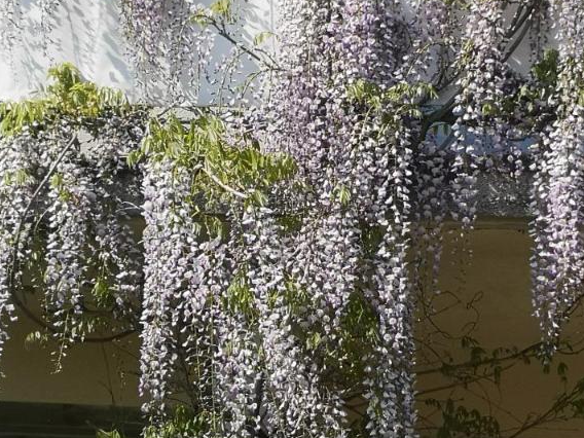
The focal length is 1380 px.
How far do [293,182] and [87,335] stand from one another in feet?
4.84

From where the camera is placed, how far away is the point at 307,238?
4449 mm

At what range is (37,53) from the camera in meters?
4.87

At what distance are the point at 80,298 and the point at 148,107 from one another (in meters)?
0.72

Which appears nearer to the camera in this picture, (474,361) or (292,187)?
(292,187)

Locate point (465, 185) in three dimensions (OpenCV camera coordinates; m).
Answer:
(0.56, -0.11, 4.49)

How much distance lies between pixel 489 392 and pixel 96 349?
183 cm

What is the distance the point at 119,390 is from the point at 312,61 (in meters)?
2.28

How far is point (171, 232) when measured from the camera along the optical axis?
177 inches

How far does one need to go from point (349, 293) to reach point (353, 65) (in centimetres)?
75

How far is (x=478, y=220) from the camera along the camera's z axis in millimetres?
4578

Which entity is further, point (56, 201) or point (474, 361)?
point (474, 361)

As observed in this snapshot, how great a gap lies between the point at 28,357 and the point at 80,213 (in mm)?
1776

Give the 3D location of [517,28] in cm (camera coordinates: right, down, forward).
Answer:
(76, -64, 458)

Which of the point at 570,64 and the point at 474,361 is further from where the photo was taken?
the point at 474,361

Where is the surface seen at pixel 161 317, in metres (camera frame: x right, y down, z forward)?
(-0.42, 0.32, 4.53)

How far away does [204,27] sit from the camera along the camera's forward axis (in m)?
4.76

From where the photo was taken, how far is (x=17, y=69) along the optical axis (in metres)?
4.89

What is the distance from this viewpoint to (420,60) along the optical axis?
461 centimetres

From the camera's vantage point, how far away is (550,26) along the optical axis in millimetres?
4543

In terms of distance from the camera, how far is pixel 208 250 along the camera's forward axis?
4469 millimetres
